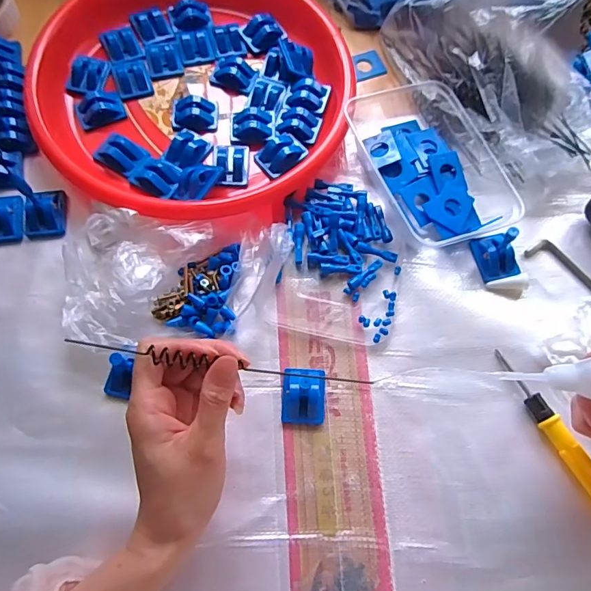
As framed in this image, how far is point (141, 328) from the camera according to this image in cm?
37.0

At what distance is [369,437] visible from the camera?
0.358 m

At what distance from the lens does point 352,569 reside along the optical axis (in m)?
0.317

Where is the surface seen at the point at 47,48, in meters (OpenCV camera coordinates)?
(-0.230, -0.225, 0.451)

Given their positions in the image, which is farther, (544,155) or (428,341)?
(544,155)

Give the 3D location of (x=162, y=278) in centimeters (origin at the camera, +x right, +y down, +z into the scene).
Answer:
(-11.0, -1.1, 38.2)

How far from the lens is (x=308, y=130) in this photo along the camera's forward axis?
46.3cm

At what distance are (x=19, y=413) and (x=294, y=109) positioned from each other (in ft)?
1.209

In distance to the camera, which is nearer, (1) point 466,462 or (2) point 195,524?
(2) point 195,524

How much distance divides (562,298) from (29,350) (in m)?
0.461

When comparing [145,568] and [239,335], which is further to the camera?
[239,335]

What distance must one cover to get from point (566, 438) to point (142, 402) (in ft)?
1.047

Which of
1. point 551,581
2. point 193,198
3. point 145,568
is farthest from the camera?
point 193,198

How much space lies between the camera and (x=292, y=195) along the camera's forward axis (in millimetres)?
442

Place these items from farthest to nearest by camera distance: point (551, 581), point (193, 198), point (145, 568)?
point (193, 198) > point (551, 581) > point (145, 568)

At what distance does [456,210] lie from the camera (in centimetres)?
43.3

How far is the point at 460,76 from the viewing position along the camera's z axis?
0.464m

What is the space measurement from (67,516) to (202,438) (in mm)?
148

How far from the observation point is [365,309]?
1.330ft

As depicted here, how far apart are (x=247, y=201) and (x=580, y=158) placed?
315 mm

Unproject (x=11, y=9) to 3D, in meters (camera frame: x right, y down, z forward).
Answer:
(-0.296, -0.292, 0.510)

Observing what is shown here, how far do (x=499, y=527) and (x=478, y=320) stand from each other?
0.169m

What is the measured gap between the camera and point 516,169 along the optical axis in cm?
45.1
